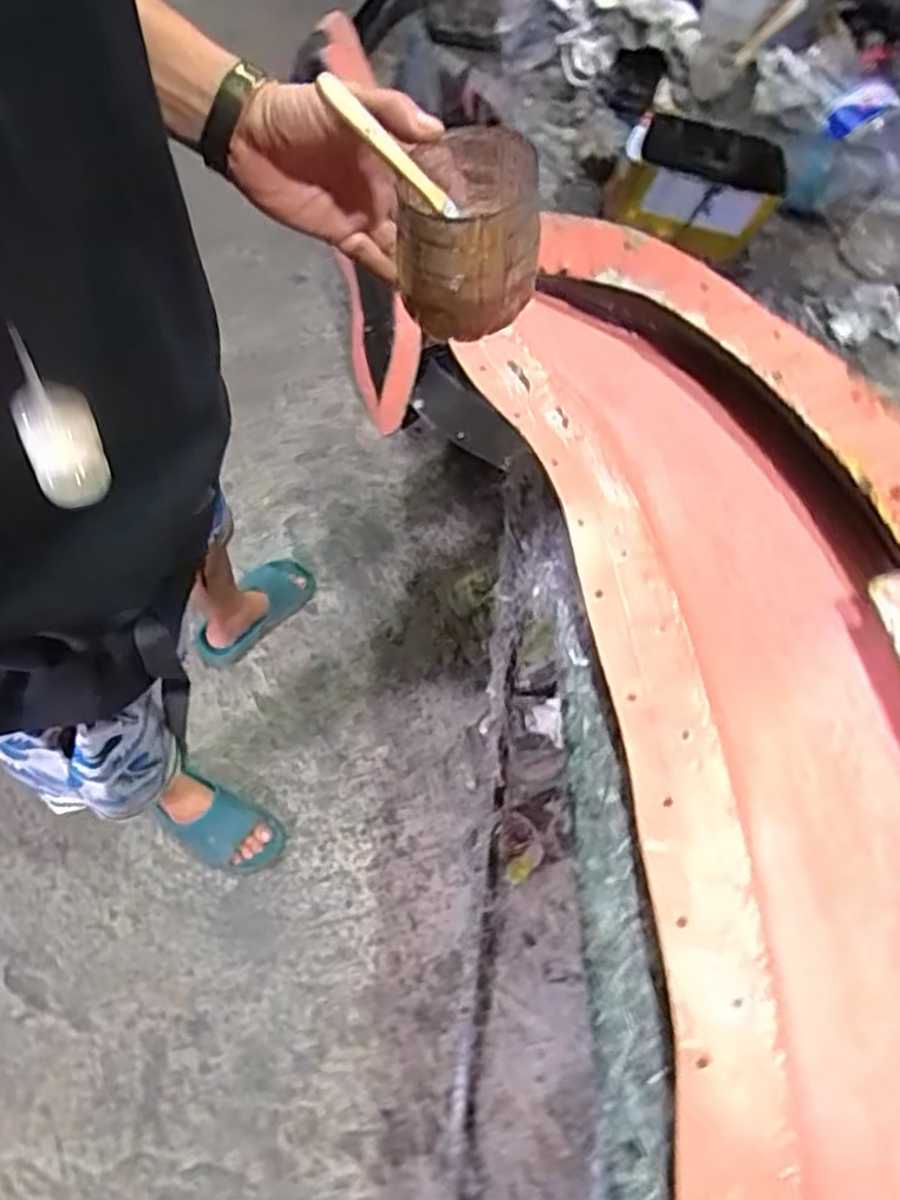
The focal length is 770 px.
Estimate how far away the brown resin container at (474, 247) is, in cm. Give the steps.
Edge pixels: (467, 127), (467, 340)
True size ~ 11.6 cm
Size in pixels = 340 - 127 = 213 px
Distance from the camera = focal length * true size / size in pixels = 770 * 11.6 / 213 = 41.9 cm
